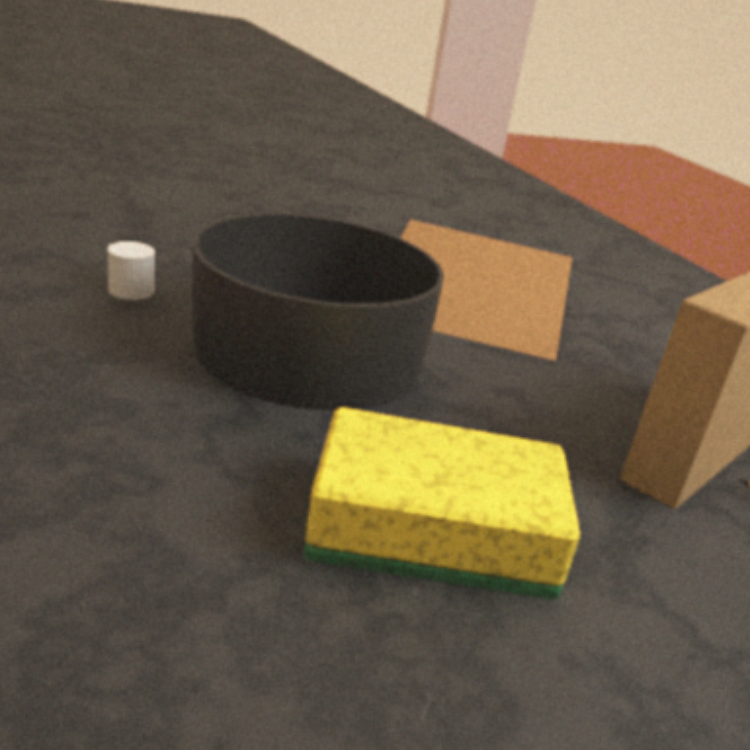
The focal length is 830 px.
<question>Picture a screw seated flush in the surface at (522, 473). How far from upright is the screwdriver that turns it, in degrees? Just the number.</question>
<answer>0</answer>
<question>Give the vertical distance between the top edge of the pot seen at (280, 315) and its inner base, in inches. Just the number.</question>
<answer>2</answer>
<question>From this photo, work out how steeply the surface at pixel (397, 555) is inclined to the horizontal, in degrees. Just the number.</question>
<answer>86</answer>
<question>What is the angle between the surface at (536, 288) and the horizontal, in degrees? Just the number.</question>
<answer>9</answer>
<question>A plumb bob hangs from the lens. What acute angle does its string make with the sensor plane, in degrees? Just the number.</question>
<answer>27</answer>
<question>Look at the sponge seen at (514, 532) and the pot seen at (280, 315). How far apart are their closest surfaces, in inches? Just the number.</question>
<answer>2</answer>
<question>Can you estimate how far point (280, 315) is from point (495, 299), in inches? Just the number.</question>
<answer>8</answer>
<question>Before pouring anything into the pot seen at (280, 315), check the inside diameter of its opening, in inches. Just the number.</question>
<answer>5</answer>
